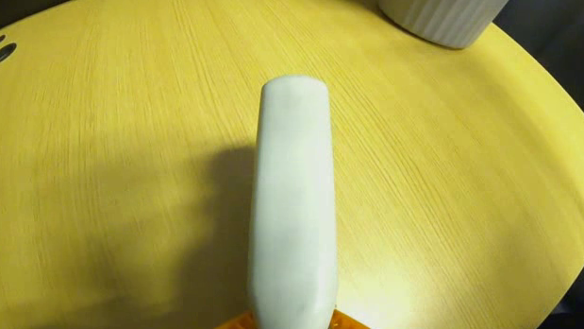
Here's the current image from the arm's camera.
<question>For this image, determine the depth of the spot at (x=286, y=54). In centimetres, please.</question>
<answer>It's 28.9 centimetres away.</answer>
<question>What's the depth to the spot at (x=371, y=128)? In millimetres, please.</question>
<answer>The depth is 256 millimetres.</answer>
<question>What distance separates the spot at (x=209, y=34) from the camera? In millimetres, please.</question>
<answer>The depth is 290 millimetres.</answer>
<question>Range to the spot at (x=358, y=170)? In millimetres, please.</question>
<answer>Somewhere near 231 millimetres.</answer>
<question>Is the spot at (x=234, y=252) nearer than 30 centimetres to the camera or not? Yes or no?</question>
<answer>yes</answer>
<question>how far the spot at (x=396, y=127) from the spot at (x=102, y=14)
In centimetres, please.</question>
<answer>Close to 39.4 centimetres.</answer>
